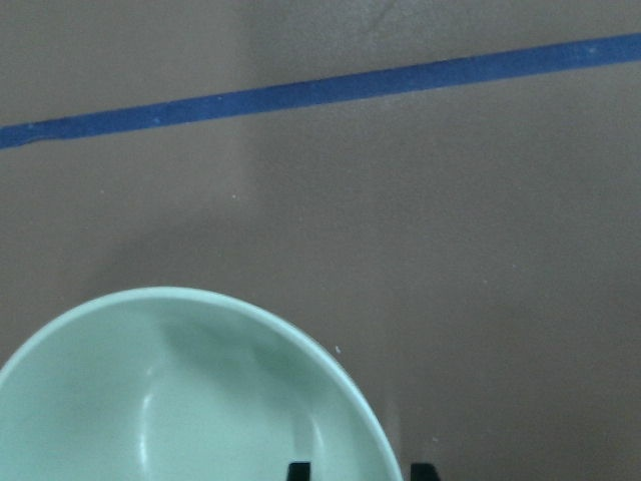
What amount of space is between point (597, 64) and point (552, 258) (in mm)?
71

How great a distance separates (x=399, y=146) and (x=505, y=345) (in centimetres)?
8.2

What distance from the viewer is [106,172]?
194mm

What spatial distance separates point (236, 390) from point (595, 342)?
0.428ft

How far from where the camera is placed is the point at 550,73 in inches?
6.54

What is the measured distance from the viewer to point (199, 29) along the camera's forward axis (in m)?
0.189

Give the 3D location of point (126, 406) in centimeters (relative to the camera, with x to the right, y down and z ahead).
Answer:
(-7.6, 6.5, 18.0)

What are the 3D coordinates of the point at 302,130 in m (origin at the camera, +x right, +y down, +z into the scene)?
(-0.007, -0.042, 0.180)

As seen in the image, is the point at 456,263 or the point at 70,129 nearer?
the point at 456,263

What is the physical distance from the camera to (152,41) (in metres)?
0.192

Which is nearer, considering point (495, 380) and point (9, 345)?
point (495, 380)

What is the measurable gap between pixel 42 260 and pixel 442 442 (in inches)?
7.02

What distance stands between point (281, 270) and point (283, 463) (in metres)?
0.072

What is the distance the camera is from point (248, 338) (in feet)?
0.582

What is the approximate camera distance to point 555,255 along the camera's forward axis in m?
0.164

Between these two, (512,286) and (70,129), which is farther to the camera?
(70,129)

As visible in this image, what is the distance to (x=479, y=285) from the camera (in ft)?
0.550

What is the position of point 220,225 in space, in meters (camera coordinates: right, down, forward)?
(-0.040, -0.005, 0.185)

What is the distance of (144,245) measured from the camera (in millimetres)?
190

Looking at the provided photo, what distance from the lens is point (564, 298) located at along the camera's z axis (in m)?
0.163

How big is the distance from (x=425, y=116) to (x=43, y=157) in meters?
0.161
